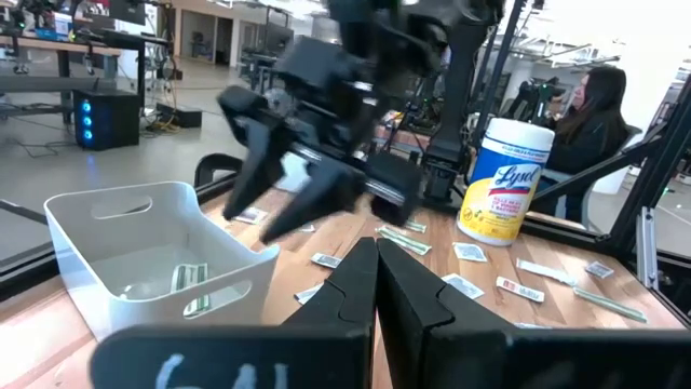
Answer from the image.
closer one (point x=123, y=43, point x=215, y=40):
point x=123, y=43
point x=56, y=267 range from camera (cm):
34
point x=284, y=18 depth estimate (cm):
453
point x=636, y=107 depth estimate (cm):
364
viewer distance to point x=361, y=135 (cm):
28
